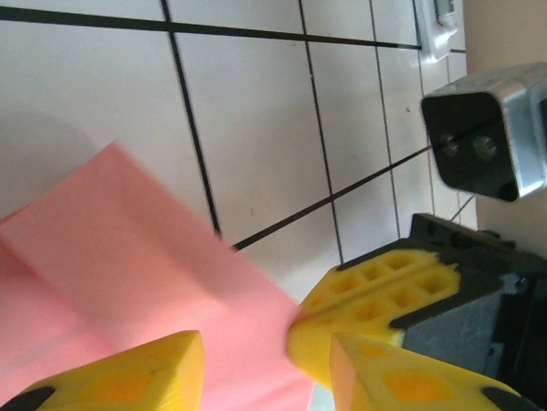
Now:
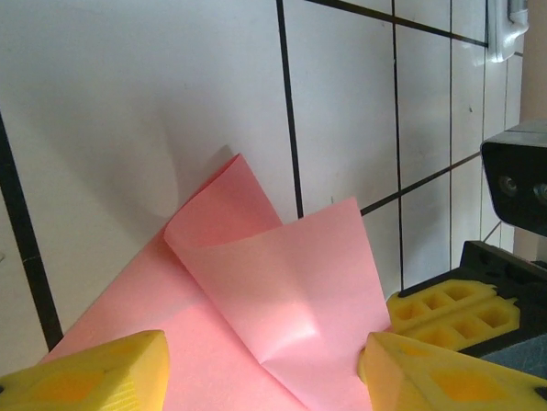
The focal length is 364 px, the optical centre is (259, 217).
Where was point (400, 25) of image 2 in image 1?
[314, 42]
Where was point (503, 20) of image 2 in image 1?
[431, 24]
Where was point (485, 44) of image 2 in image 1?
[418, 47]
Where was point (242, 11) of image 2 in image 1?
[134, 53]
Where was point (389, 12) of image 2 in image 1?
[300, 31]
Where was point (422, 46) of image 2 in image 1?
[343, 58]
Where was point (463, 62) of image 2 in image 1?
[394, 67]
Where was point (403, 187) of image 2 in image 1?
[335, 191]
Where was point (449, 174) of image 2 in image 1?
[389, 172]
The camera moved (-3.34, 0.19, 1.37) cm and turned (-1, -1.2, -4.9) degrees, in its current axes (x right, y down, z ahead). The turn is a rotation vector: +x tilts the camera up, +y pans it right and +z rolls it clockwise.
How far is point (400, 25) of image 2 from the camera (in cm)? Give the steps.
Same point in image 1: (314, 42)
Lens distortion: small
With the camera's turn undone = (314, 42) rotated by (1, 1.2, 4.9) degrees = (338, 39)
Disparity in x = 338 - 400 = -62 px
Pixels from centre = 338 - 259 = 79 px
Depth = (focal length * move right - pixels from centre * move ahead) / disparity = (364 * (-3.34) - 79 * 1.37) / (-62) = (-1215.76 - 108.23) / (-62) = -1323.99 / (-62) = 21.4 cm
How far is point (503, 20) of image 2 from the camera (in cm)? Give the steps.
Same point in image 1: (431, 24)
Lens distortion: small
With the camera's turn undone = (431, 24) rotated by (1, 1.2, 4.9) degrees = (459, 30)
Disparity in x = 459 - 503 = -44 px
Pixels from centre = 459 - 259 = 200 px
Depth = (focal length * move right - pixels from centre * move ahead) / disparity = (364 * (-3.34) - 200 * 1.37) / (-44) = (-1215.76 - 274) / (-44) = -1489.76 / (-44) = 33.9 cm
